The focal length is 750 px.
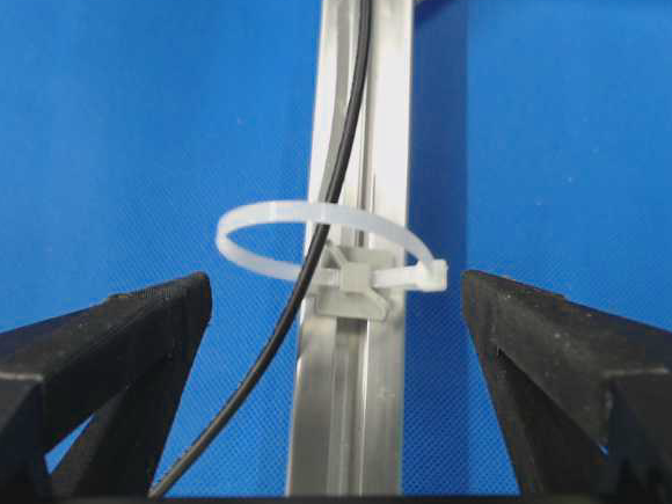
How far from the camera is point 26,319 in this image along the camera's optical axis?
0.23m

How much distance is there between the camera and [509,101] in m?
0.26

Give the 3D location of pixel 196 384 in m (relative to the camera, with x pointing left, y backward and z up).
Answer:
(0.041, -0.224, -0.039)

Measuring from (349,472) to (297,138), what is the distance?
4.49 inches

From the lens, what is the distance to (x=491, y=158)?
255 mm

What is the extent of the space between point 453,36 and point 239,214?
145 mm

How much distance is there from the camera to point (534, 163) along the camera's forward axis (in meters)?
0.25

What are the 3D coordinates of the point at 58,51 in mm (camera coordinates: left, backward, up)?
(97, -265, 70)

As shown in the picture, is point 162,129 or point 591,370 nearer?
point 591,370

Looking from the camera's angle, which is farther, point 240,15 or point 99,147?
point 240,15

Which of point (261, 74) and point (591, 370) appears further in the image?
point (261, 74)

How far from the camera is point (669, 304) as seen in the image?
9.37 inches

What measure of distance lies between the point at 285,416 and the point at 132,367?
10.9cm

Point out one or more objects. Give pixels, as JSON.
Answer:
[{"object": "wire", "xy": [243, 391]}]

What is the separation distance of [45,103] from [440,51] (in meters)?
0.14

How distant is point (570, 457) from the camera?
0.12 meters

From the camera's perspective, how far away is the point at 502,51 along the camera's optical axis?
27.0 cm

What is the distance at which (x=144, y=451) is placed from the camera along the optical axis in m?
0.13
